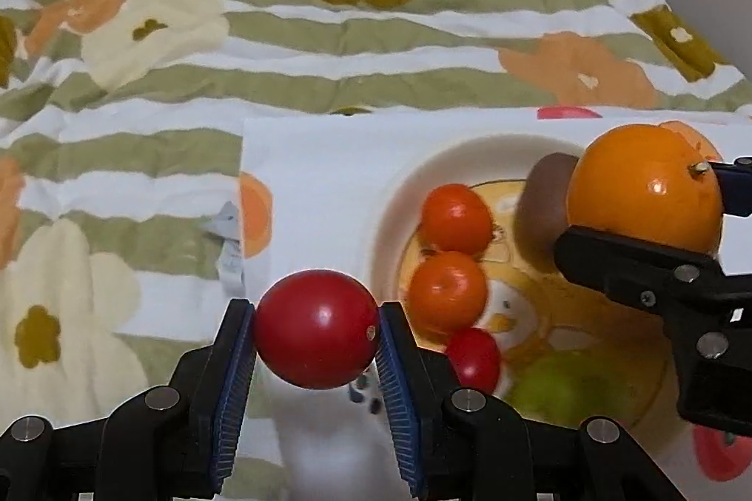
How wide does the small red tomato at (317, 317) measure?

Close to 1.2 inches.

How far away from the viewer does the green fruit at (568, 387) sit?

Its depth is about 5.7 inches.

